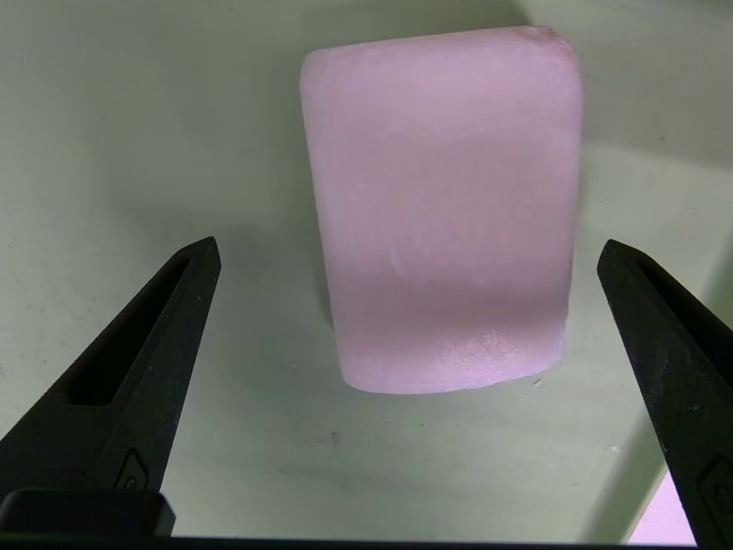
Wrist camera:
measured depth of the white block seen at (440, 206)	10.9 centimeters
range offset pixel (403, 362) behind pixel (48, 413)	5.8 centimeters
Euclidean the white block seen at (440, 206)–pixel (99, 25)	9.4 centimeters
